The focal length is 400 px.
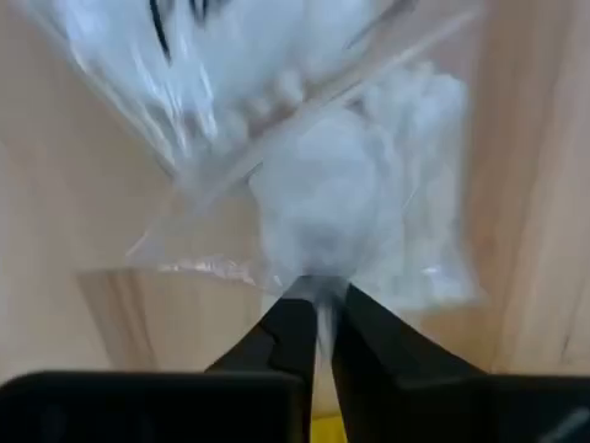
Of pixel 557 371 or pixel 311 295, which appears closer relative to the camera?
pixel 311 295

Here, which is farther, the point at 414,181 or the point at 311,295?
the point at 414,181

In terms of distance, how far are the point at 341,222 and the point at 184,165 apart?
5.3cm

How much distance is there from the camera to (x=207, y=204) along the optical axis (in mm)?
134

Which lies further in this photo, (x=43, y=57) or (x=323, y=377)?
(x=323, y=377)

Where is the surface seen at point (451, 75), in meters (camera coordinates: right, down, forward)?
(0.048, -0.044, 0.122)

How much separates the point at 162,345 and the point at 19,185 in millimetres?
80

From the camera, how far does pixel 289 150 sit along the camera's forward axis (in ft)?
0.398

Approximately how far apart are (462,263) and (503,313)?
0.113ft

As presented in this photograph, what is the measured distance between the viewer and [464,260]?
0.154 meters

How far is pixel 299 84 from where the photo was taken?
0.112 meters

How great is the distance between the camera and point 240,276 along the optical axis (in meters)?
0.149

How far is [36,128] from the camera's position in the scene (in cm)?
11.9

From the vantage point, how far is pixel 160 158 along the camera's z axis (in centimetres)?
12.4

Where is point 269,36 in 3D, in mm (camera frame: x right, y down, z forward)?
(-7, -48, 103)

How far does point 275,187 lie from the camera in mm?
126

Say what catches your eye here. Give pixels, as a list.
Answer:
- crinkly clear-and-white plastic packet (307, 185)

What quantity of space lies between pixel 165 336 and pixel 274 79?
0.110 meters
